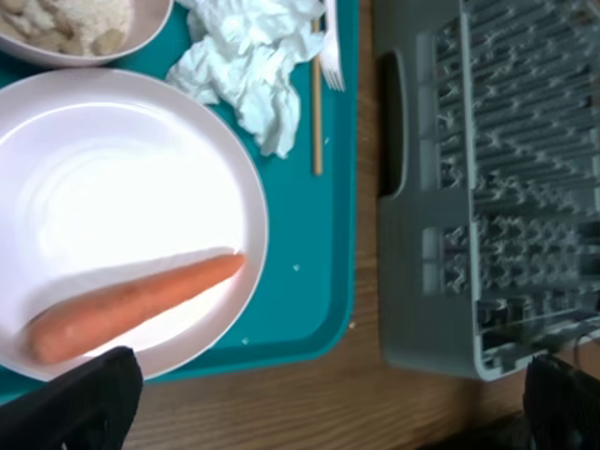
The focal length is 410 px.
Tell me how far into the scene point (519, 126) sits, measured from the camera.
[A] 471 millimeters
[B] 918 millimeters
A
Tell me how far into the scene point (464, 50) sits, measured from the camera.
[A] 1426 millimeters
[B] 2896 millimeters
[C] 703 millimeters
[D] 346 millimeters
D
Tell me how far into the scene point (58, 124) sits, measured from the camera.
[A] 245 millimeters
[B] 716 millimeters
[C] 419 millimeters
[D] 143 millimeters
A
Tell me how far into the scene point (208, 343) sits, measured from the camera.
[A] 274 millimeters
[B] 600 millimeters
A
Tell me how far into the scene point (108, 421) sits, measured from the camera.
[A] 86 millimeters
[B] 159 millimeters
A
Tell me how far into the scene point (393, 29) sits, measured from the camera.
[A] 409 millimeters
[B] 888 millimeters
A
